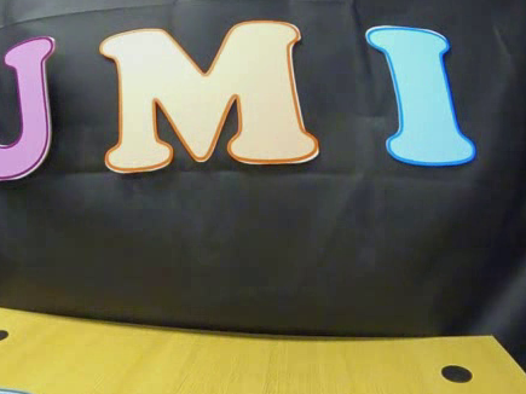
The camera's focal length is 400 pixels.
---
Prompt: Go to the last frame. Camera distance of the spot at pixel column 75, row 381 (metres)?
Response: 0.465 m

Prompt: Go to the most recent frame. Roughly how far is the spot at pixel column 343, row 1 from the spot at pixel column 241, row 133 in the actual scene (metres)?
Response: 0.372 m

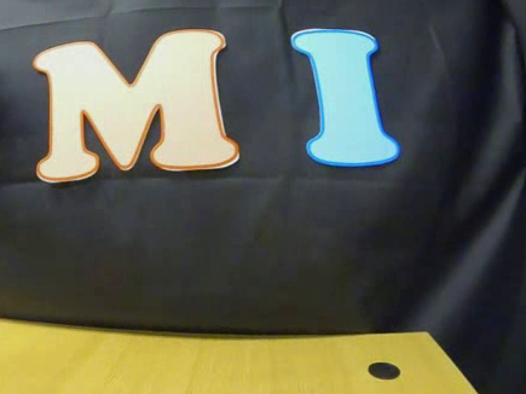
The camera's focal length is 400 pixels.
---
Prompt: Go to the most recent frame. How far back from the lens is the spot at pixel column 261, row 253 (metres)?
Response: 0.679 m

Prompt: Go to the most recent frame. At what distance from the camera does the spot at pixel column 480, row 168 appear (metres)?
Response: 0.723 m

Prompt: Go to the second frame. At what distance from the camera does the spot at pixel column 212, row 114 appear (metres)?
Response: 0.656 m

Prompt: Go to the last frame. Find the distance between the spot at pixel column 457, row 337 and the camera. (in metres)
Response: 0.752 m

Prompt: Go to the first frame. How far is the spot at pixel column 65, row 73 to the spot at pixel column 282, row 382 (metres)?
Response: 0.716 m

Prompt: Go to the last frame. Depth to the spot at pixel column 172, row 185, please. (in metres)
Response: 0.653 m

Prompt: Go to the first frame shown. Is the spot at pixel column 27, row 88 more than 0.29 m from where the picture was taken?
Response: yep

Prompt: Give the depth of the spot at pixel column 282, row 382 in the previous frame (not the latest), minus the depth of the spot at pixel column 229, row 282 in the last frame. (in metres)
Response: -0.160 m

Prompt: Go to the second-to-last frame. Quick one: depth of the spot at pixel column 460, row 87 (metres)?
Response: 0.645 m

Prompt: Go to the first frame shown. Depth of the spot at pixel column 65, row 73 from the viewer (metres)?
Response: 0.627 m

